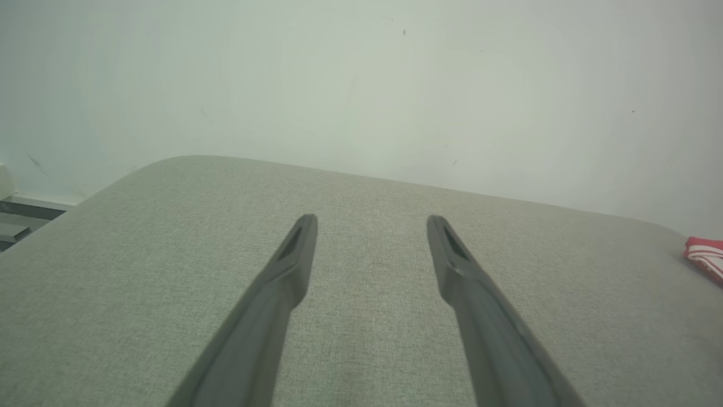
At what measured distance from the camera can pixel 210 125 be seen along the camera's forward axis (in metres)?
0.62

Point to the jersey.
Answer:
(705, 256)

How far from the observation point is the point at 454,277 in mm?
80

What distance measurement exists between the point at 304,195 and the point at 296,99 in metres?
0.32

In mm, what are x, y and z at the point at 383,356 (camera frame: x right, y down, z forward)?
(14, 104, 202)

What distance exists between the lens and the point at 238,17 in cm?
51.8

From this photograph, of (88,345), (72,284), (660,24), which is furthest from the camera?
(660,24)

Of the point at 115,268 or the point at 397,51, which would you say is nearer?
the point at 115,268

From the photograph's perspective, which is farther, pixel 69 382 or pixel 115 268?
pixel 115 268

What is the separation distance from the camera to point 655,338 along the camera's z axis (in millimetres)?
252

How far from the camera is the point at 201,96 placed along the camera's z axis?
23.13 inches

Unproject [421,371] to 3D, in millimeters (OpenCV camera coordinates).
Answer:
(42, 113, 197)

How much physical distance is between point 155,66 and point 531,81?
0.80 metres

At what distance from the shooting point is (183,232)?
28.1 cm

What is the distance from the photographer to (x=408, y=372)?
0.641 feet

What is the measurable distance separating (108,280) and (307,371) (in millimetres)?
187

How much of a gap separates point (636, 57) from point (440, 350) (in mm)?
776

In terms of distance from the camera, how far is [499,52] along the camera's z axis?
0.56 metres
